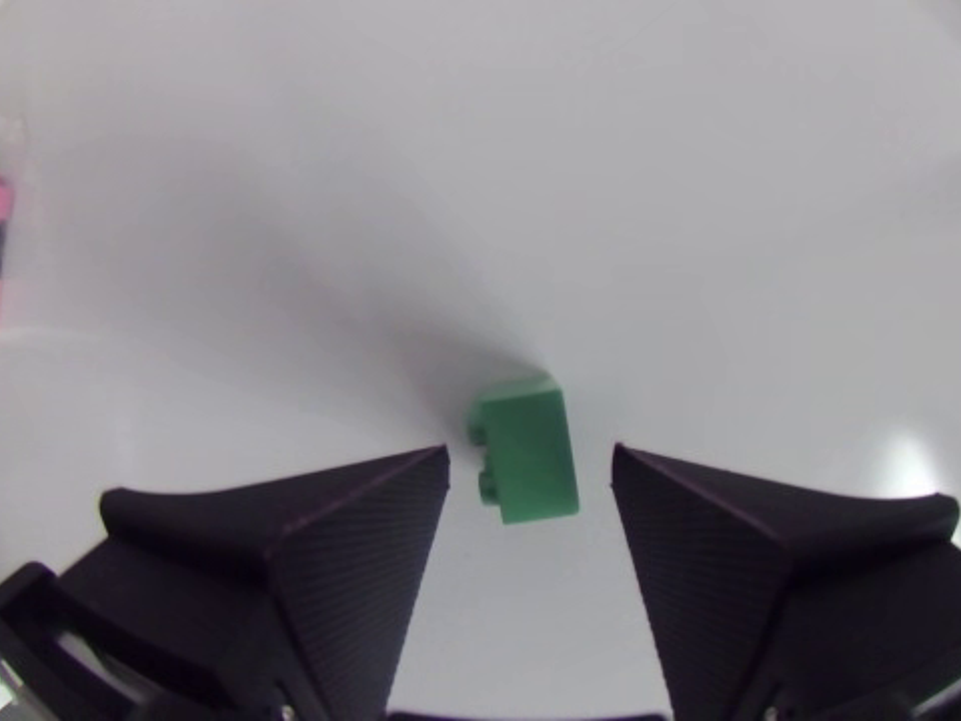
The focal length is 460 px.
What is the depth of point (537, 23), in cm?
13.2
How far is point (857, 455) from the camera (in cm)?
13.9
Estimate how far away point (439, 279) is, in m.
0.133
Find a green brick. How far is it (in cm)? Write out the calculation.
Location: (525, 459)
Edges: (482, 457), (570, 443)
Apparent size = √((570 − 482)² + (457 − 443)²) = 89 px
Physical size ≈ 2.1 cm
Depth = focal length × physical size ÷ apparent size = 460 × 2.1 ÷ 89 = 10.9 cm
